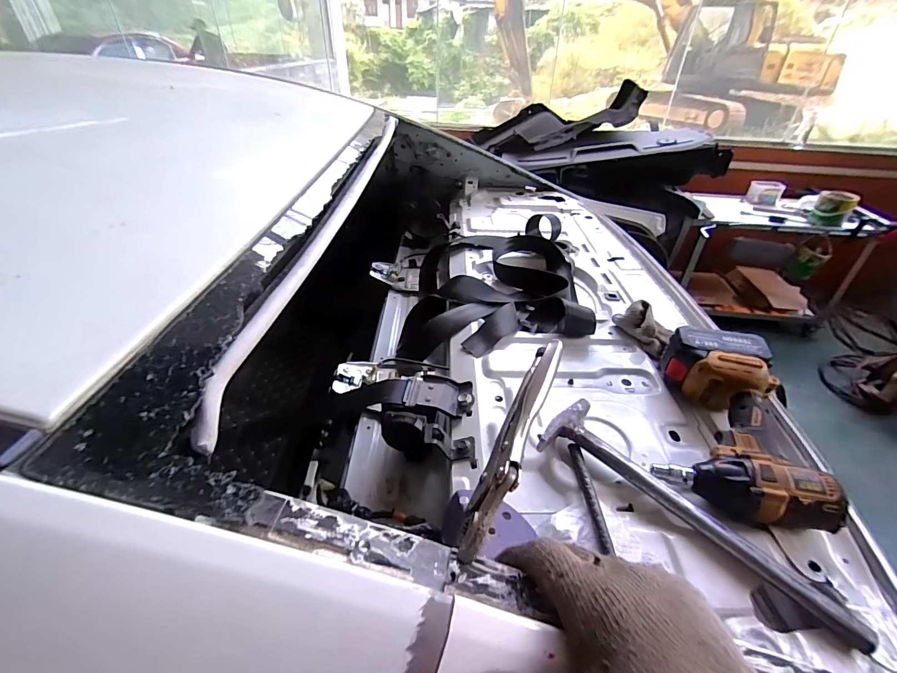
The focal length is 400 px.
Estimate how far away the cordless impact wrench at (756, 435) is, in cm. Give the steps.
Edge pixels: (751, 334), (751, 526)
True size parallel to the image plane: about 22.5 cm
Size in the image = 526 - 334 = 192 px
Depth = focal length * true size / size in the image = 400 * 22.5 / 192 = 46.9 cm
